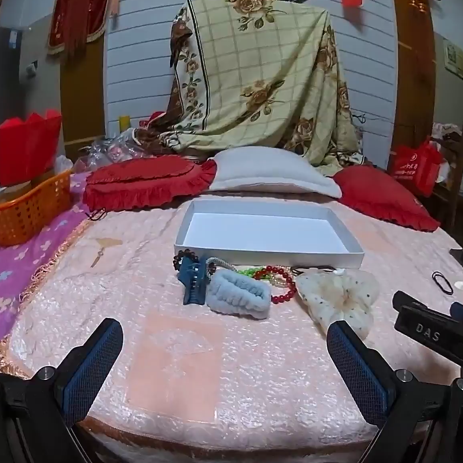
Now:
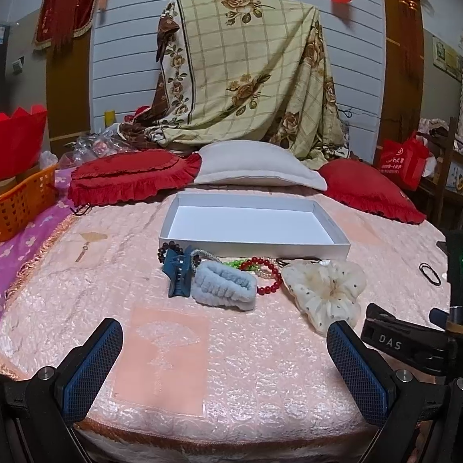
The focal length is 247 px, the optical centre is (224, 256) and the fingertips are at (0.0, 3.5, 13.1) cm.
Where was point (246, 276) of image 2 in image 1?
[261, 285]
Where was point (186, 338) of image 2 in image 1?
[200, 346]
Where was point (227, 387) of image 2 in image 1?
[239, 395]
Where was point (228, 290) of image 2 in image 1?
[242, 299]
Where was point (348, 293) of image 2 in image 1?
[361, 303]
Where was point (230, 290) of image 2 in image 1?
[244, 299]
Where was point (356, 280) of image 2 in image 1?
[369, 289]
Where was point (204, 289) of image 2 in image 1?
[219, 297]
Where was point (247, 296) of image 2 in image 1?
[261, 305]
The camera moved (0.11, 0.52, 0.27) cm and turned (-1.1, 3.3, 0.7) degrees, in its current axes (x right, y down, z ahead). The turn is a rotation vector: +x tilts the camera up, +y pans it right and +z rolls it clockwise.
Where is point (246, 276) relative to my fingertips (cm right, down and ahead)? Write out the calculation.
In image 1: (261, 285)
Lens distortion: small
Without the rotation = (261, 285) rotated by (1.1, -3.3, -0.7) degrees = (247, 280)
Shift in y = 280 - 276 = 4 px, too small to triangulate
Depth by eye ≈ 30.4 cm
Right of the camera = (x - centre x) · depth / focal length = (246 - 224) · 30.4 / 247 = 2.7 cm
Down from the camera = (y - centre y) · depth / focal length = (276 - 256) · 30.4 / 247 = 2.5 cm
From the fingertips = (right, down, depth) - fingertips = (2.7, 2.5, 30.4) - (0.0, 3.5, 13.1) = (2.7, -1.0, 17.3) cm
Is that point where the fingertips would close? no
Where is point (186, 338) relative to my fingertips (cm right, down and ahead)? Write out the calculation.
In image 1: (200, 346)
Lens distortion: small
Without the rotation = (200, 346) rotated by (1.1, -3.3, -0.7) degrees = (187, 342)
Shift in y = 342 - 338 = 4 px, too small to triangulate
Depth by eye ≈ 26.8 cm
Right of the camera ≈ -4.2 cm
Down from the camera ≈ 9.4 cm
From the fingertips = (right, down, depth) - fingertips = (-4.2, 9.4, 26.8) - (0.0, 3.5, 13.1) = (-4.2, 5.9, 13.7) cm
Is that point where the fingertips would close? no
